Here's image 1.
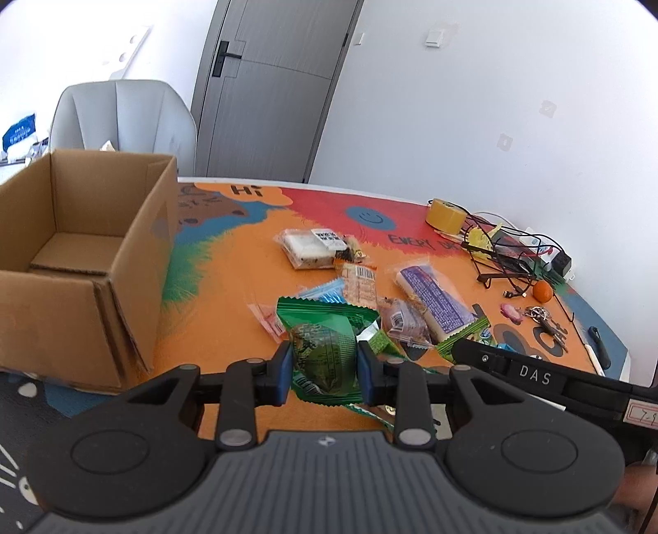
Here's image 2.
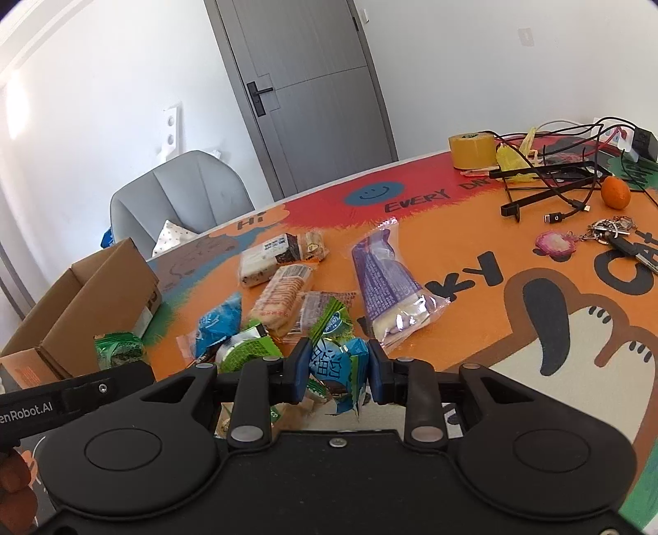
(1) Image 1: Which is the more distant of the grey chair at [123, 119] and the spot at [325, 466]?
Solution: The grey chair at [123, 119]
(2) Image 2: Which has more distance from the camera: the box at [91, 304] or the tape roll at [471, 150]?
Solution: The tape roll
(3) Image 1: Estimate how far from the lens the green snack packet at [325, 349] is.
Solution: 137 millimetres
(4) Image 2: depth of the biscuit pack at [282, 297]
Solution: 256 millimetres
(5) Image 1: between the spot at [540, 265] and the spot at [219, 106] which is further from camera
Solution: The spot at [219, 106]
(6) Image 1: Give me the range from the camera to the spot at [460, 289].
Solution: 407 millimetres
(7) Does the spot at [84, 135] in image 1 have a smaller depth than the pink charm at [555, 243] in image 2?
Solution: Nope
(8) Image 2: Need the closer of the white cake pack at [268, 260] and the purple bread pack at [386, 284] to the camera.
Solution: The purple bread pack
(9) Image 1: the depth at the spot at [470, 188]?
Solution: 946 millimetres
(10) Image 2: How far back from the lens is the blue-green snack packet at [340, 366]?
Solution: 119 millimetres
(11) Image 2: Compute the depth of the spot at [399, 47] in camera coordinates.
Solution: 1196 millimetres
